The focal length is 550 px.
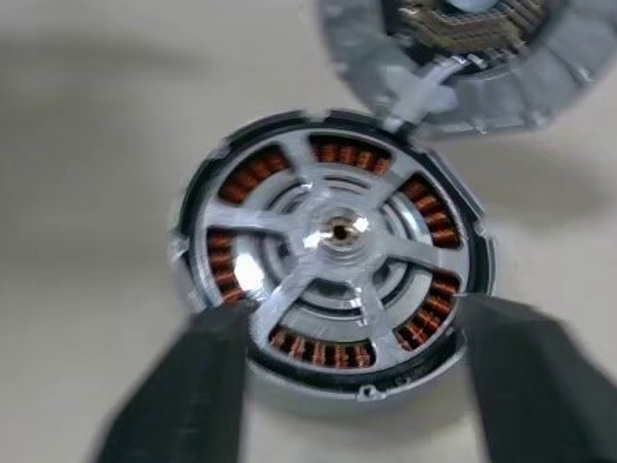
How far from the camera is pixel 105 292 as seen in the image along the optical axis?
158 mm

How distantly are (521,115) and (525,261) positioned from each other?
0.166 ft

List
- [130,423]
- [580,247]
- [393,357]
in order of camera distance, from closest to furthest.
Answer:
[130,423]
[393,357]
[580,247]

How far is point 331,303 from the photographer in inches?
5.68

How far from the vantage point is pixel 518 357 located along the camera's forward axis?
0.081 m

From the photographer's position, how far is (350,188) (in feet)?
0.534

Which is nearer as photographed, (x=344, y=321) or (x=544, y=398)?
(x=544, y=398)

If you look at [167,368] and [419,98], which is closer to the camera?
[167,368]

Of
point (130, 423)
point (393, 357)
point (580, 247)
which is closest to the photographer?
point (130, 423)

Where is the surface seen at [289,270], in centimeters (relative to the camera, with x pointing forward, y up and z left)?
(14.7, -1.1, 0.5)

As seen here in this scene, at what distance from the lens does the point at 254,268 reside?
14.6 cm

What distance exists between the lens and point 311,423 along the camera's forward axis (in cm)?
14.8

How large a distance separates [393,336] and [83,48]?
0.156 meters

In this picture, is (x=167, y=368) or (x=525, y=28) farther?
(x=525, y=28)

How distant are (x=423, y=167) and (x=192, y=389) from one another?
4.60 inches

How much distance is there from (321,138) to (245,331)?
0.090m

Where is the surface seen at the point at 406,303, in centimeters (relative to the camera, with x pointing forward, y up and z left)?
(14.8, -2.0, -2.7)

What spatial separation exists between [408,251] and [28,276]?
0.368 feet

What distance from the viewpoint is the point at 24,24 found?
20.4 cm

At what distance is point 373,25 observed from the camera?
161 mm

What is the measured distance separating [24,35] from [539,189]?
0.200 m

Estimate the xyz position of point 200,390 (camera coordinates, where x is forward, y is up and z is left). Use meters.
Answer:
(0.071, -0.022, 0.015)

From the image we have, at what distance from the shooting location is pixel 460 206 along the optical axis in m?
0.164
